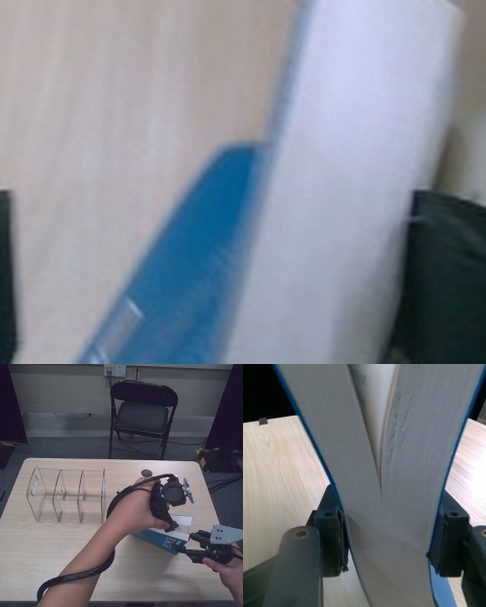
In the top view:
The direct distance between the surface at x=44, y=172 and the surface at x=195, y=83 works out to 3.5 in.
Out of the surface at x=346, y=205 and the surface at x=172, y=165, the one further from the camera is the surface at x=172, y=165.
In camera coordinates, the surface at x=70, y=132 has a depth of 14.0 in.
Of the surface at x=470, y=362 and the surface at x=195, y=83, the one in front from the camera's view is the surface at x=470, y=362.
